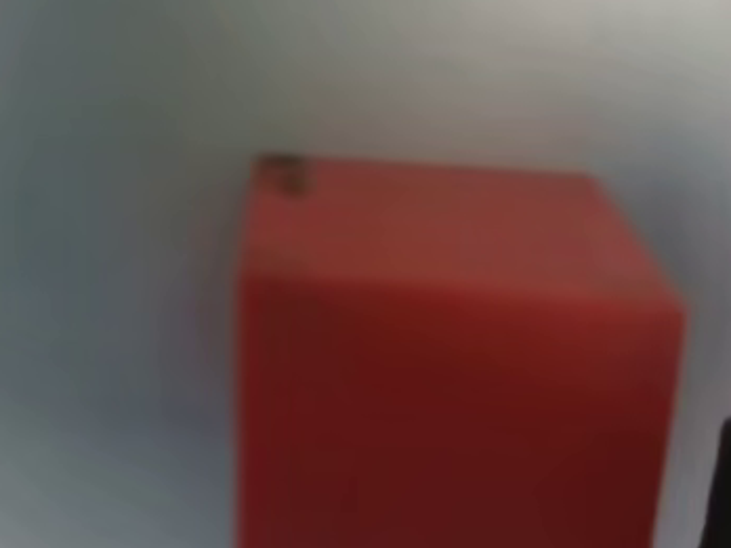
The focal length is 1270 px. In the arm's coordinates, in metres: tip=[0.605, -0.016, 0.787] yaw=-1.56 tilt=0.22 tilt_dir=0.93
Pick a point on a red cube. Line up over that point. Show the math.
Red cube: at (446, 408)
Spot straight below the gripper: (229, 463)
Gap right in the image ≈ 0.020 m
Gap up in the image ≈ 0.008 m
Image right, in the arm's axes = (cos(yaw), sin(yaw)) = (cos(-1.56), sin(-1.56)) = (0.011, -1.000)
Image up, in the arm's axes = (-sin(yaw), cos(yaw)) = (1.000, 0.011)
Move = gap right × image right + gap up × image up = 0.020 × (0.011, -1.000) + 0.008 × (1.000, 0.011) = (0.008, -0.020) m
New position = tip + move = (0.605, -0.016) + (0.008, -0.020) = (0.613, -0.036) m
Length of the move = √(0.008² + (-0.020)²) = 0.022 m
Already lined up (within 0.02 m)? 0.022 ≥ 0.02, so no
